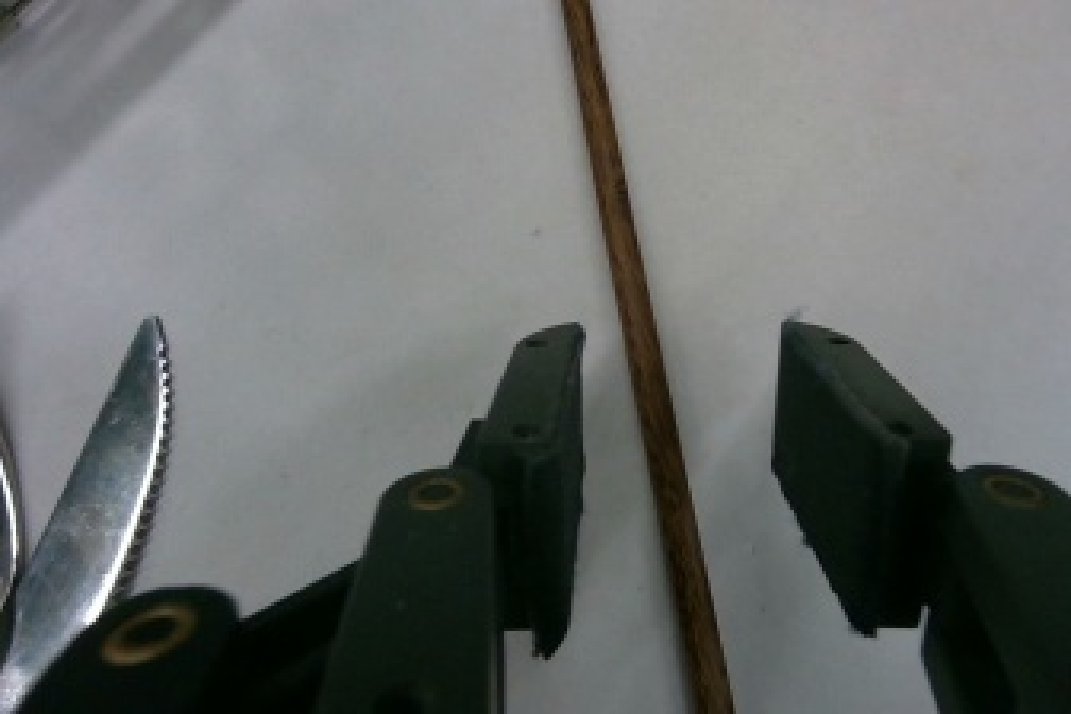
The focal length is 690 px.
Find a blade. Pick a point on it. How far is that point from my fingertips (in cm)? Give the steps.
Where the fingertips would meet: pixel (683, 378), depth ≈ 11.4 cm
Blade: pixel (78, 572), depth ≈ 11.3 cm
Ahead = object depth - fingertip depth = 11.3 - 11.4 = -0.1 cm
Right of the fingertips ≈ -10.0 cm
Down from the fingertips ≈ 3.2 cm
Straight-line distance = √(ahead² + right² + down²) = √((-0.1)² + (-10.0)² + 3.2²) = 10.5 cm
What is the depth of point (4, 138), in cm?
12.3
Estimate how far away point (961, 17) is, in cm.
14.4
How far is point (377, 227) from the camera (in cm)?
12.7
